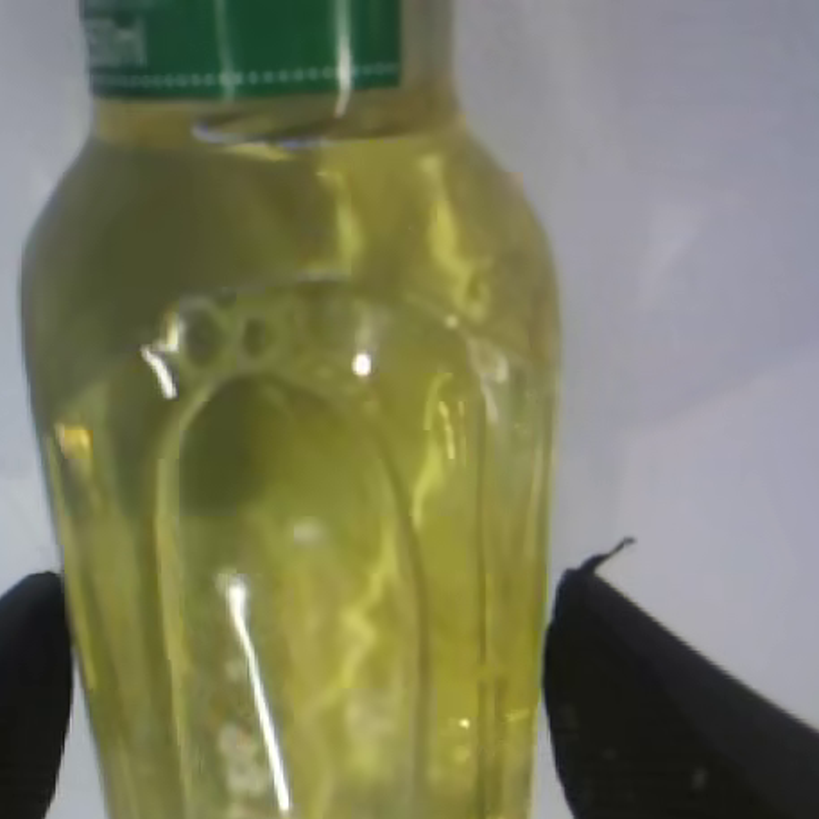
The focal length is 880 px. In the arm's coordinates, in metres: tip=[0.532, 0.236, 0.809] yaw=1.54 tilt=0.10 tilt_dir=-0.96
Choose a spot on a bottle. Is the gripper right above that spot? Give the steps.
Bottle: pixel (291, 294)
Spot straight below the gripper: (327, 482)
Error right in the image: about -0.005 m
Error up in the image: about 0.039 m
Image right, in the arm's axes = (cos(yaw), sin(yaw)) = (cos(1.54), sin(1.54)) = (0.031, 1.000)
Image up, in the arm's axes = (-sin(yaw), cos(yaw)) = (-1.000, 0.031)
Move = error right * image right + error up * image up = -0.005 * (0.031, 1.000) + 0.039 * (-1.000, 0.031) = (-0.039, -0.004) m
Target = tip + move = (0.532, 0.236) + (-0.039, -0.004) = (0.493, 0.232) m
Distance to move = sqrt((-0.039)^2 + (-0.004)^2) = 0.039 m
Lined up (within 0.02 m)? 0.039 >= 0.02, so no
